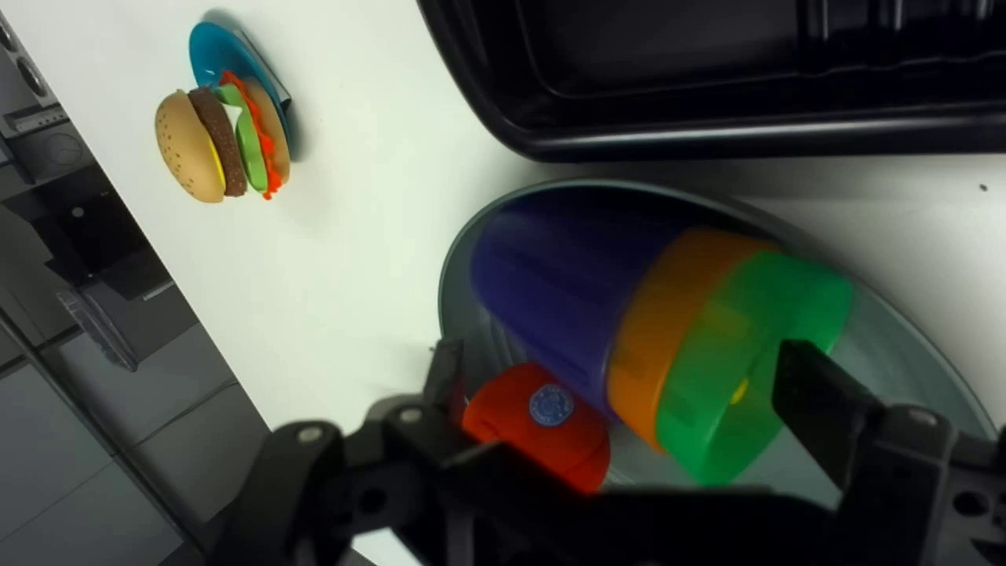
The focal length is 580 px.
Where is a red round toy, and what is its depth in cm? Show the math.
Position in the image: (534, 428)
Opposite edges: (480, 389), (610, 453)
Span in pixels = sqrt((610 - 480)^2 + (453 - 389)^2) = 145 px
Real span ≈ 7.7 cm
Distance from the camera = focal length * real span / span in pixels = 580 * 7.7 / 145 = 30.8 cm
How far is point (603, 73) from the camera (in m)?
0.22
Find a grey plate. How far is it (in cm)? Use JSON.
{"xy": [904, 377], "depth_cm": 19.0}
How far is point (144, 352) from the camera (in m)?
2.49
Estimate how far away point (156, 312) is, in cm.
248.9
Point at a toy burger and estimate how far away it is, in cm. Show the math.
Position in the image: (224, 137)
Opposite edges: (208, 86), (235, 197)
Span in pixels = sqrt((235 - 208)^2 + (197 - 86)^2) = 114 px
Real span ≈ 6.6 cm
Distance from the camera = focal length * real span / span in pixels = 580 * 6.6 / 114 = 33.6 cm
